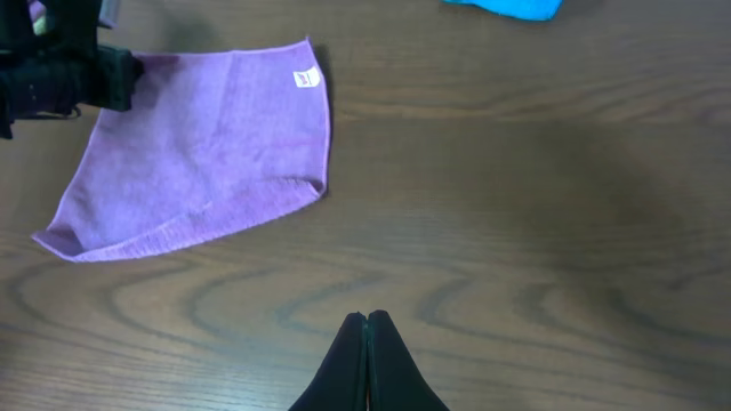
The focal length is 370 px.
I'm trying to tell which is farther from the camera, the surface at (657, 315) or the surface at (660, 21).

the surface at (660, 21)

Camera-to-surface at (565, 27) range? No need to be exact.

approximately 45cm

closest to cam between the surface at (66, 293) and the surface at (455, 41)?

the surface at (66, 293)

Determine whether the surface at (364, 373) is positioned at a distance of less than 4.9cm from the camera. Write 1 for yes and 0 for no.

0

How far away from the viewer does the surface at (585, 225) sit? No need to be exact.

approximately 36cm

